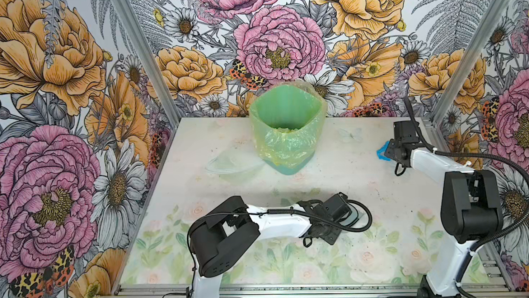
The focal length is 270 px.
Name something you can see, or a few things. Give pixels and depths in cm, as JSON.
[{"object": "yellow plastic bin liner", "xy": [288, 119], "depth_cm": 107.3}, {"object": "green trash bin", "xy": [288, 119], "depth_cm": 107.2}]
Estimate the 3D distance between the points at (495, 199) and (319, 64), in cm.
73.2
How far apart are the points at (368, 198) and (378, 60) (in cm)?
52.4
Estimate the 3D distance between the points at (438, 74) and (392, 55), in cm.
22.8
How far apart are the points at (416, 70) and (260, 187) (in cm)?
76.9
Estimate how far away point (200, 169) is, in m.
1.057
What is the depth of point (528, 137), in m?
0.794
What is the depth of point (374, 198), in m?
0.993
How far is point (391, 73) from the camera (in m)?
1.093
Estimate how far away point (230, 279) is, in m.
0.809
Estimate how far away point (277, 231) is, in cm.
56.2
